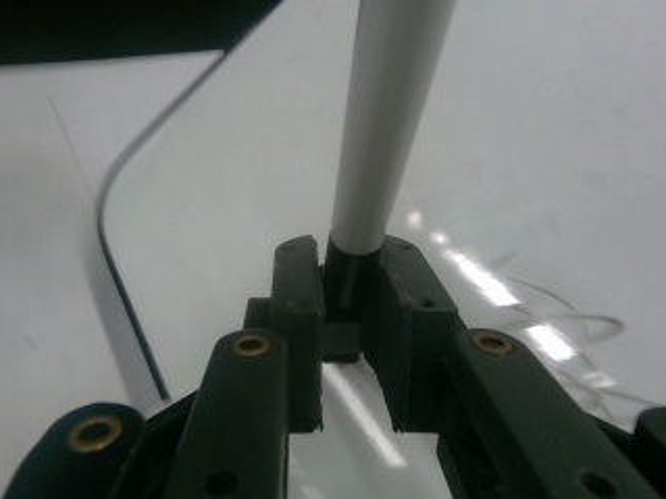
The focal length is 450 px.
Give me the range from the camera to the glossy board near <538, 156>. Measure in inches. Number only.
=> 4.6
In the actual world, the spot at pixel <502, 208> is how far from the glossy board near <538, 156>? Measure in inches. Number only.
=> 0.6
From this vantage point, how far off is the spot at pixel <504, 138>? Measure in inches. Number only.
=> 4.9
